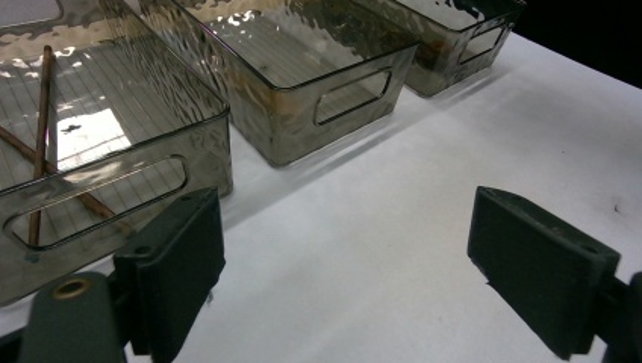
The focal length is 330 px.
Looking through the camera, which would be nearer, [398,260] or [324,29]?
[398,260]

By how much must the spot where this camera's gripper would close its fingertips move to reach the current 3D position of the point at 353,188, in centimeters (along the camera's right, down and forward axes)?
(1.6, -0.2, 15.0)

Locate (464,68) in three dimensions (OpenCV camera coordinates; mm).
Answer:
(162, -128, 370)

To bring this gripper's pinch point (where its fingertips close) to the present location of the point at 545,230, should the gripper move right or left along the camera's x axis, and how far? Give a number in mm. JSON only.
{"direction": "right", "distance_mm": 39}

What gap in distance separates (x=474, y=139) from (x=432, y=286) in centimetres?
17.2

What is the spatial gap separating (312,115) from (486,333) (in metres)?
0.185

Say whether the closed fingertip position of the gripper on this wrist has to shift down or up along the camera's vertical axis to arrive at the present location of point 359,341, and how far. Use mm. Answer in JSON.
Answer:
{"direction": "down", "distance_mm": 85}

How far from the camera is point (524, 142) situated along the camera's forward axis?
330 mm

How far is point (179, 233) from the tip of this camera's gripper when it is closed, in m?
0.058

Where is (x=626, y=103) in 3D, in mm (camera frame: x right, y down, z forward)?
(381, -98, 408)

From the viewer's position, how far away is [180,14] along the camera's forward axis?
273 mm

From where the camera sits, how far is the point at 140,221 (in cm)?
20.0

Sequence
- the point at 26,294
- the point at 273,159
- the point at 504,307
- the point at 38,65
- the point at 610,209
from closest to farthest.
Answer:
the point at 26,294
the point at 504,307
the point at 273,159
the point at 610,209
the point at 38,65

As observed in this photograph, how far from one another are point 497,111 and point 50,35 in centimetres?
46.7

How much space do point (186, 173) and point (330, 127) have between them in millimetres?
123

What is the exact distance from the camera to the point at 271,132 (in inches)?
9.40

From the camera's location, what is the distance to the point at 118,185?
234 millimetres

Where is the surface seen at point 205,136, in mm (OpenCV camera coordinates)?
(-66, -26, 189)

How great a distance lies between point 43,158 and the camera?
234 millimetres

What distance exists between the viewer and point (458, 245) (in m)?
0.240

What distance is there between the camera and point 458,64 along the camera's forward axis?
350mm

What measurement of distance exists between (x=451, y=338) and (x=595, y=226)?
175 millimetres

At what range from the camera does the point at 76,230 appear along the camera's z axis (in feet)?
0.679

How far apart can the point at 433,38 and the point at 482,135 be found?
107mm

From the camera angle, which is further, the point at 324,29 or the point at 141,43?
the point at 324,29

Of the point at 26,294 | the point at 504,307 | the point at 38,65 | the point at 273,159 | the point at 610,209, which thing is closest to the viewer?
the point at 26,294
